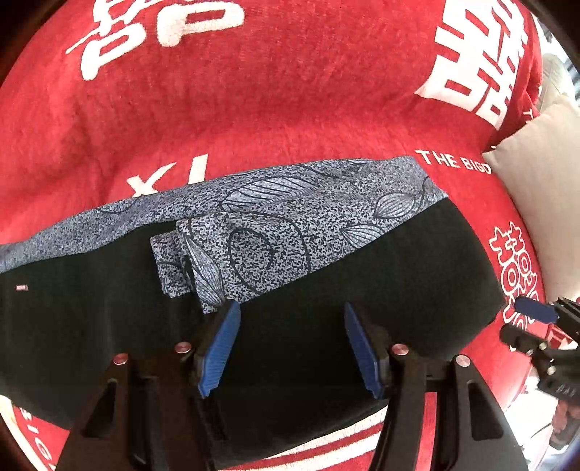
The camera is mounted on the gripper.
How far back from the lens is the point at [278, 327]? Answer in centimetres. -> 11.3
What's the depth to the red plush blanket at [254, 109]? Answer in centimetres. -> 18.3
Can you tell me whether the point at [213, 211] or the point at [352, 344] is closer to the camera? -> point at [352, 344]
Find the pants. Give the pixel, then the depth in centimetres. -> [417, 272], 12.4 cm
